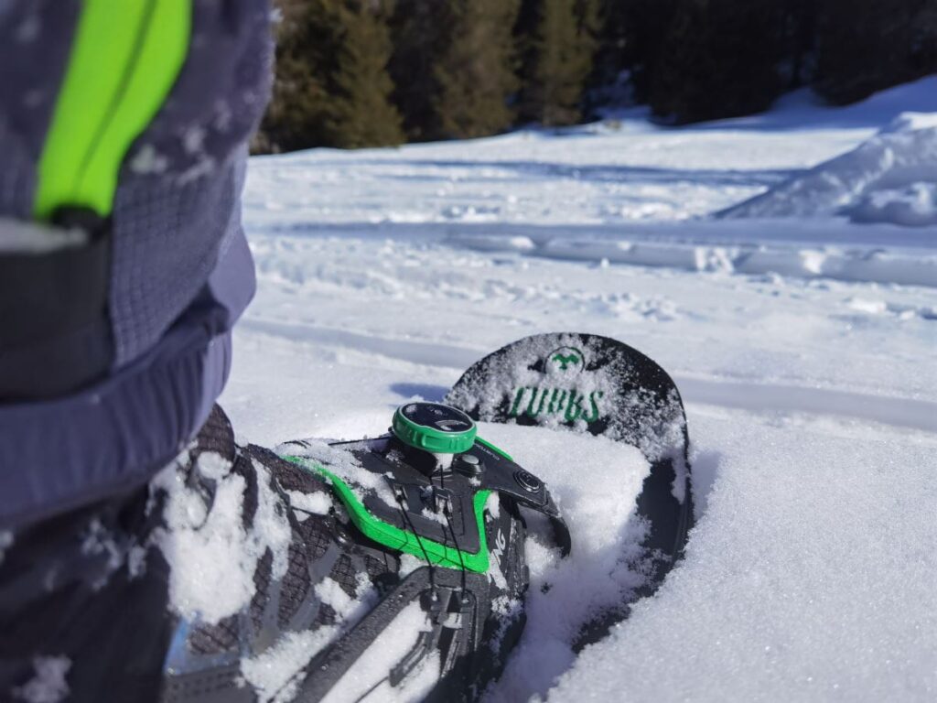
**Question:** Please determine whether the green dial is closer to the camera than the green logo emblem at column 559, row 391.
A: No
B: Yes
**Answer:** B

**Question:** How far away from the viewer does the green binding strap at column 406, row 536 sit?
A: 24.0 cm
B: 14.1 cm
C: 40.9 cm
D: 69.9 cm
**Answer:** D

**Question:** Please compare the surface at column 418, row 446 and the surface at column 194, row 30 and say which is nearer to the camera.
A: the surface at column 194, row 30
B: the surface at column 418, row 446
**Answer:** A

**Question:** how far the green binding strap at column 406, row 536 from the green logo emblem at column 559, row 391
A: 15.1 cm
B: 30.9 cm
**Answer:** B

